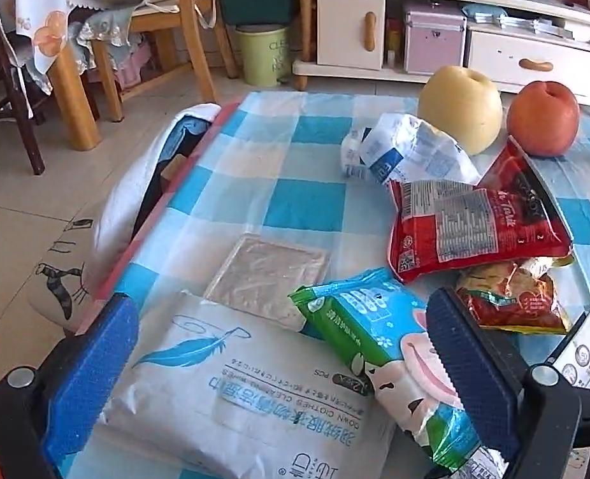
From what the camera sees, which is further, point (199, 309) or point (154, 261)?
point (154, 261)

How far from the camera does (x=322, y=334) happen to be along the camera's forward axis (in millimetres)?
186

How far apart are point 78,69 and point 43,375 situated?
54.20 inches

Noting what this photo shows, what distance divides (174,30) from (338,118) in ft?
5.39

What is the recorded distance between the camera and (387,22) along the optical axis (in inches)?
48.22

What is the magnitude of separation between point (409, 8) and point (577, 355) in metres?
1.30

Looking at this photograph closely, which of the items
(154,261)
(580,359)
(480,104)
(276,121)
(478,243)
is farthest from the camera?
(276,121)

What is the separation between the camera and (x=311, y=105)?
407mm

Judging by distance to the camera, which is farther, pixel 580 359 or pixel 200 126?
pixel 200 126

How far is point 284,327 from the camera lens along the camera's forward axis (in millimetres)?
202

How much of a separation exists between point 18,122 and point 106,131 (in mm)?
373

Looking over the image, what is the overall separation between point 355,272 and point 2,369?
0.83m

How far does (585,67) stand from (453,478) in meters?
1.58

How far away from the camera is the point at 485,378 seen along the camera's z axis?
0.08 meters

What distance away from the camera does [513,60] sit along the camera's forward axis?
1134 mm

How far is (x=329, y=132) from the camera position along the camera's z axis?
365mm

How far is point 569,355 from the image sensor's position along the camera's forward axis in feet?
0.49

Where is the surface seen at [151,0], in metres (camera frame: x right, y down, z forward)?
(-0.479, -0.781, 1.057)

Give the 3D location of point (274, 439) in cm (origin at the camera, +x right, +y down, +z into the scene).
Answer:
(-0.8, 8.4, 14.8)

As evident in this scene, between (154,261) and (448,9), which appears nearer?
(154,261)

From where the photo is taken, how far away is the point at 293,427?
0.500 feet

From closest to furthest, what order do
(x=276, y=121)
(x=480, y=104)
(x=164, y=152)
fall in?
1. (x=480, y=104)
2. (x=164, y=152)
3. (x=276, y=121)

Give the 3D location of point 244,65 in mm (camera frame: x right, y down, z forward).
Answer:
(-202, -703, 1464)
